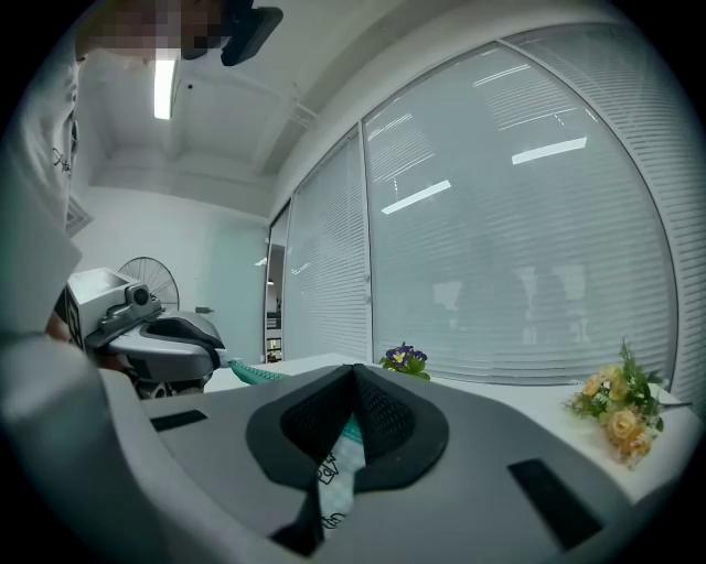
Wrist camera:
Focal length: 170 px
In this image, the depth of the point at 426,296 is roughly 55.7 centimetres.
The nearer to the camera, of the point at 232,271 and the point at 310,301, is the point at 310,301.
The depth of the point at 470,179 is 44.9 centimetres.
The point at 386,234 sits 70.9 centimetres from the camera.
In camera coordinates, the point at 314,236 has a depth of 119.4 centimetres.
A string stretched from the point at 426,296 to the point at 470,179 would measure 44.4 centimetres.
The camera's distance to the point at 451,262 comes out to 50.0 centimetres.
